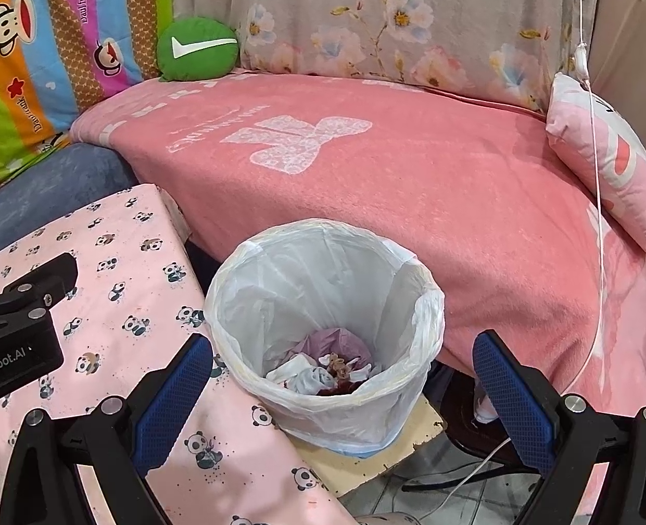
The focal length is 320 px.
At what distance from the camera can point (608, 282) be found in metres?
0.37

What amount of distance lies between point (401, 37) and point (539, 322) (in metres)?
0.86

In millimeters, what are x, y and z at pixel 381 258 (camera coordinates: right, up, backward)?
(72, 5, -397)

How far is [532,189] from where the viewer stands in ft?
1.44

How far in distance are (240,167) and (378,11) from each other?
2.282ft

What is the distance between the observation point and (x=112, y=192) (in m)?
0.74

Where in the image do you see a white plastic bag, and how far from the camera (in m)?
[326,315], 0.510 m

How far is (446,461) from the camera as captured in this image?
814 millimetres

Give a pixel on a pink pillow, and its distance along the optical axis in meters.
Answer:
[607,164], 0.391 meters

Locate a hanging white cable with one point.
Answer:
(597,189)

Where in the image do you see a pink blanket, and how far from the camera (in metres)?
(392, 179), 0.458 metres

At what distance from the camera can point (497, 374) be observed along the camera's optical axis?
0.297 ft

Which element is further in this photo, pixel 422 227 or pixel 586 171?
pixel 586 171

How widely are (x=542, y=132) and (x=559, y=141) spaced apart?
0.873ft

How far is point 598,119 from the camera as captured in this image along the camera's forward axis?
39.4 centimetres

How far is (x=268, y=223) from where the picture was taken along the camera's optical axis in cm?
49.2

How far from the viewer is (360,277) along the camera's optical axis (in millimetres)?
445

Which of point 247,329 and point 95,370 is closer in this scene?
point 95,370

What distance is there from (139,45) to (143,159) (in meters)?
0.73

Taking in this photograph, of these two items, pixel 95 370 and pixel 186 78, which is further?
pixel 186 78

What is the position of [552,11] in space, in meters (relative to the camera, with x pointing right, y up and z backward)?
(0.565, 0.627, -0.462)
